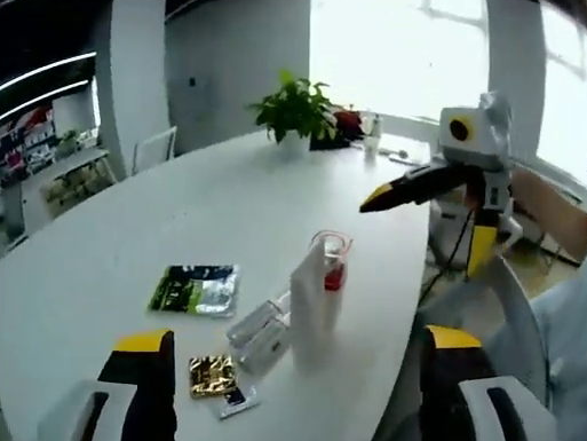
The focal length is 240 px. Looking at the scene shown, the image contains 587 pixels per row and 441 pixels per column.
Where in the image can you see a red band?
(333, 282)

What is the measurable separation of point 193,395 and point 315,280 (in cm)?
22.3

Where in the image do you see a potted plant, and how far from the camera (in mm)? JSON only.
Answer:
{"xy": [294, 111], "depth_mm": 907}

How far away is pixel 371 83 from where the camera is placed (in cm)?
189.6

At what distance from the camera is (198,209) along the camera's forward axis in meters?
0.638

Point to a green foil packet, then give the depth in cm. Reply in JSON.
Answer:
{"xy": [195, 289], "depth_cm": 38.6}

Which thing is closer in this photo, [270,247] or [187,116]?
[270,247]

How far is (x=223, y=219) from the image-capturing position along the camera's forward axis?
58.9 cm

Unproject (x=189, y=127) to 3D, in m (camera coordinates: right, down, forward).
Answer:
(-1.340, -1.211, 2.774)

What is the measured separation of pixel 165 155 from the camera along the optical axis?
1249 mm

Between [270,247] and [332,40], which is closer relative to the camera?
[270,247]

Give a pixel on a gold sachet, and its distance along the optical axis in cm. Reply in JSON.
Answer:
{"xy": [211, 375], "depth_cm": 25.7}

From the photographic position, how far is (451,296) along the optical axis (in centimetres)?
29.5

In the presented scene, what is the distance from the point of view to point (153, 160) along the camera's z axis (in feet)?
3.696

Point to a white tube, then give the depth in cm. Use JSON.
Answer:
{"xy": [266, 345], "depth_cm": 28.0}

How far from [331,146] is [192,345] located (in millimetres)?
1087

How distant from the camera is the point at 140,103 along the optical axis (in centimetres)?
192.5

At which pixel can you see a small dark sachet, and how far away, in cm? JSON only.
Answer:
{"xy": [238, 399], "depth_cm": 23.1}

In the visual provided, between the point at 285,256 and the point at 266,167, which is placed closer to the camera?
the point at 285,256

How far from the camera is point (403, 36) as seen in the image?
1.553m

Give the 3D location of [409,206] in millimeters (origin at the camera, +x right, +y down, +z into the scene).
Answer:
(339, -42, 654)

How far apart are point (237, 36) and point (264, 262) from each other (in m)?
2.671

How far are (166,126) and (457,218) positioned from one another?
2877 mm
